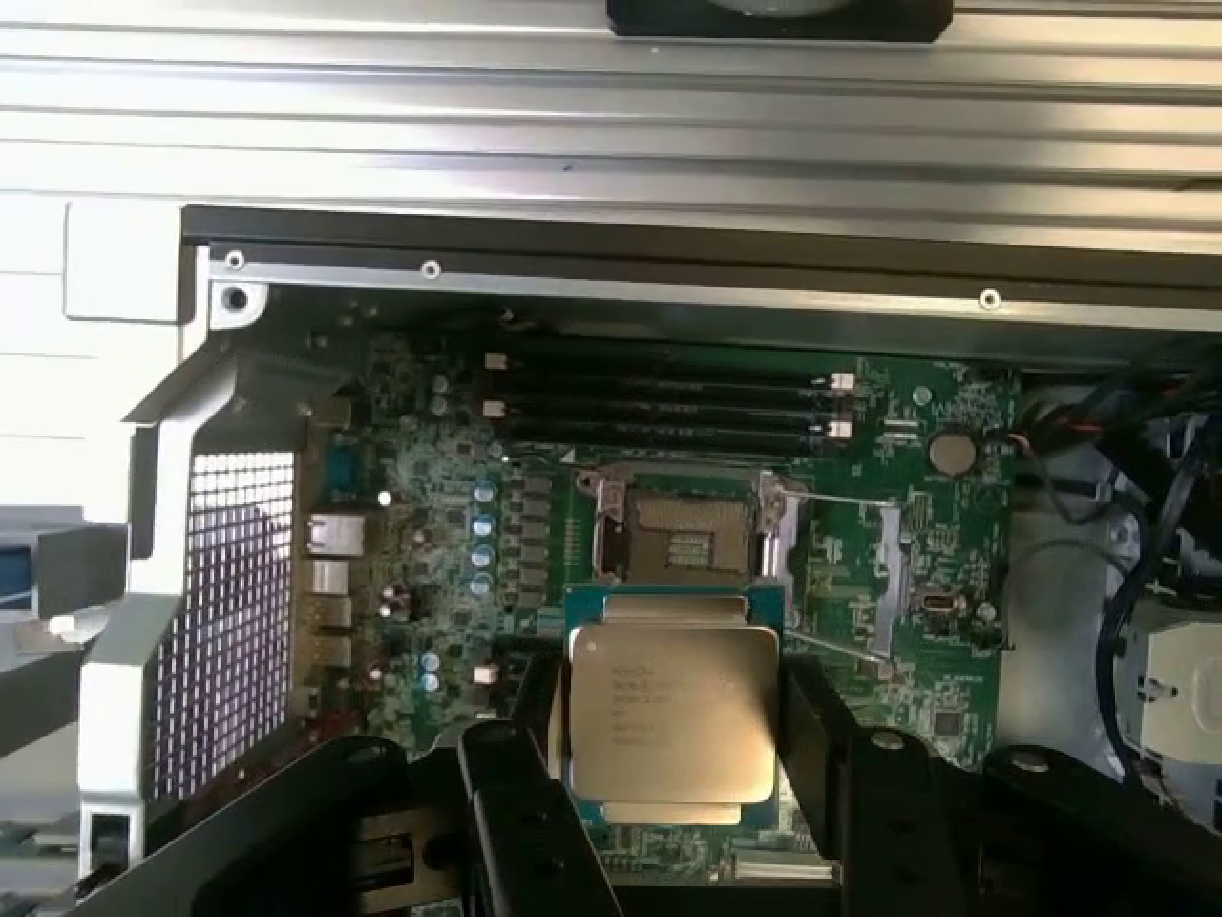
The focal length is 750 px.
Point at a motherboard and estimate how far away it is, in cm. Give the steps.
Pixel: (527, 469)
Edges: (363, 541), (1004, 554)
Span in pixels = sqrt((1004 - 363)**2 + (554 - 541)**2) = 641 px
Physical span ~ 28.6 cm
Depth = focal length * physical span / span in pixels = 750 * 28.6 / 641 = 33.5 cm
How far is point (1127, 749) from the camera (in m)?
0.322
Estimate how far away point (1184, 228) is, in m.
0.327
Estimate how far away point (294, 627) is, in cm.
31.5
